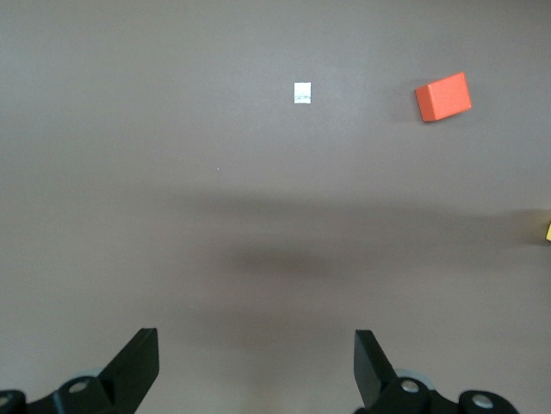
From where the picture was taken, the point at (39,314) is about 60.1 cm away.
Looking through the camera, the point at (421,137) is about 49.7 cm away.
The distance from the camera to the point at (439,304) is 55.6 cm.
